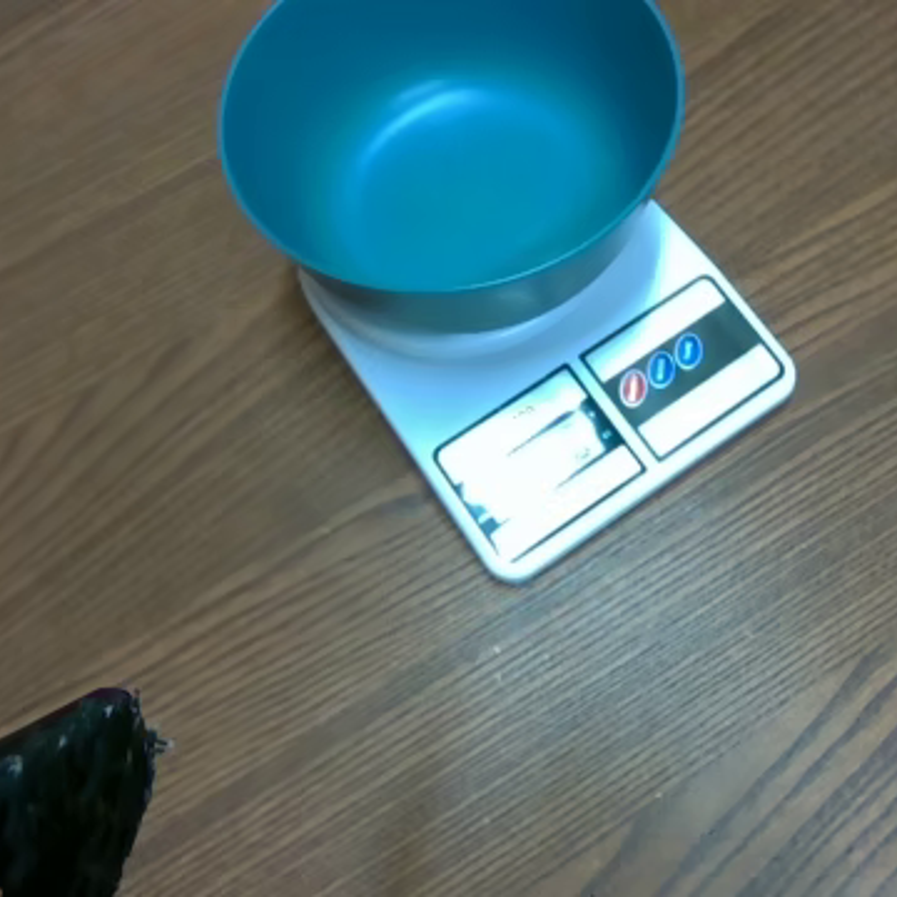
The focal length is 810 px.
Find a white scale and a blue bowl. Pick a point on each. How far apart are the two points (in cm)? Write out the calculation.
White scale: pixel (554, 412), depth ~ 33.0 cm
Blue bowl: pixel (449, 128), depth ~ 35.9 cm
Offset across the image ~ 13.6 cm
Depth offset = 35.9 - 33.0 = 2.9 cm
Distance = sqrt(offset across the image**2 + depth offset**2) = sqrt(13.6**2 + 2.9**2) = 13.9 cm
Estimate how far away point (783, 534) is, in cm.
32.6
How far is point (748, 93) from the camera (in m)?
0.409
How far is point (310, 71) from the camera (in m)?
0.326
